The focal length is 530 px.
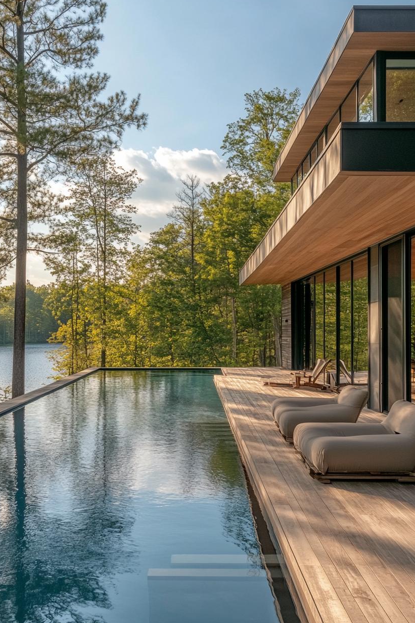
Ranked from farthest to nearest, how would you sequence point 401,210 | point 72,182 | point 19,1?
point 72,182, point 19,1, point 401,210

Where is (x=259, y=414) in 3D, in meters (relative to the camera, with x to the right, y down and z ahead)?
(0.82, 1.63, 8.39)

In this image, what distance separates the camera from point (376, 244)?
8935mm

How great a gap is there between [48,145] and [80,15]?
13.1 ft

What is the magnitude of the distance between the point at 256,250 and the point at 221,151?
13715 millimetres

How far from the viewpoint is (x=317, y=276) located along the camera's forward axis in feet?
45.8

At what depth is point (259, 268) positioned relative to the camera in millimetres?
13054

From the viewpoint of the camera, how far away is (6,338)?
3740 cm

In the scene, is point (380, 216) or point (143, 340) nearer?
point (380, 216)

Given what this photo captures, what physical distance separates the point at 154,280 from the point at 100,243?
10.2ft

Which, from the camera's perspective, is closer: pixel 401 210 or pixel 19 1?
pixel 401 210

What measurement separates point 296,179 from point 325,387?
21.3ft

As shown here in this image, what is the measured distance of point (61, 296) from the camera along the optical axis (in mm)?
25417

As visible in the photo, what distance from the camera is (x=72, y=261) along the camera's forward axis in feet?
81.9

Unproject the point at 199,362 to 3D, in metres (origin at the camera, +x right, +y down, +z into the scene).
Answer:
(-0.39, 2.42, 25.13)

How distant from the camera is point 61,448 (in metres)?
6.92

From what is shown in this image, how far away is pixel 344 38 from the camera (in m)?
7.44

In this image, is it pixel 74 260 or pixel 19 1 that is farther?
pixel 74 260

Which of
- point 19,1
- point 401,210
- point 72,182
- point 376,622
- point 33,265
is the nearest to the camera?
point 376,622

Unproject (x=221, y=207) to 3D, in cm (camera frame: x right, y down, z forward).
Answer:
(63, -470, 2374)

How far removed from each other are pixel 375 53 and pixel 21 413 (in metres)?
8.26

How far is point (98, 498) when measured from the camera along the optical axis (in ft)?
16.2

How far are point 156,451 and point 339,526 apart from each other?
339 cm
